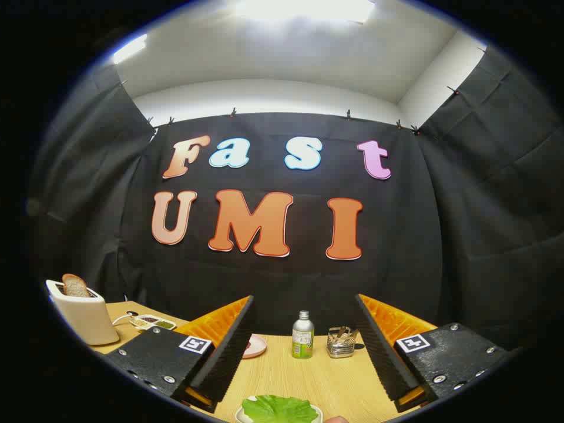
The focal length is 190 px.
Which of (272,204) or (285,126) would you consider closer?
(272,204)

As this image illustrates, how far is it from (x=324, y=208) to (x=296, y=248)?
23.5cm

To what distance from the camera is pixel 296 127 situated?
1.045m

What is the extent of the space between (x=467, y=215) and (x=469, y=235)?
0.096 meters

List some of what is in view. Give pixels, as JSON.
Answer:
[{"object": "white plate", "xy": [241, 416]}]

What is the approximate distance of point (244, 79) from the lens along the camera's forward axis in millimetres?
1604

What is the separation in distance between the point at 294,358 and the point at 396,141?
1.300m

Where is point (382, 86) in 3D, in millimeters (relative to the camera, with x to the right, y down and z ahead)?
(976, -1539, 1400)

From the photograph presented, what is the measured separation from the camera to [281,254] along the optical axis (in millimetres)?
782

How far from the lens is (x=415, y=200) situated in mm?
747

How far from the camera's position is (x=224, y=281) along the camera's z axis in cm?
76.8

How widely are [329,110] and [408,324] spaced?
174.9 cm

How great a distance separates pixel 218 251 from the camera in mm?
816

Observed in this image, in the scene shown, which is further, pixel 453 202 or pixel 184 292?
pixel 184 292

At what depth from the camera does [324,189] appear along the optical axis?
87.6 centimetres

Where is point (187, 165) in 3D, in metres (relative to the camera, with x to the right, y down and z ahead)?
(-0.568, -0.309, 1.017)

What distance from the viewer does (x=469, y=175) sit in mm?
503

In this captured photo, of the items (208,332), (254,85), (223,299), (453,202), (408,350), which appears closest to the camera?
(408,350)
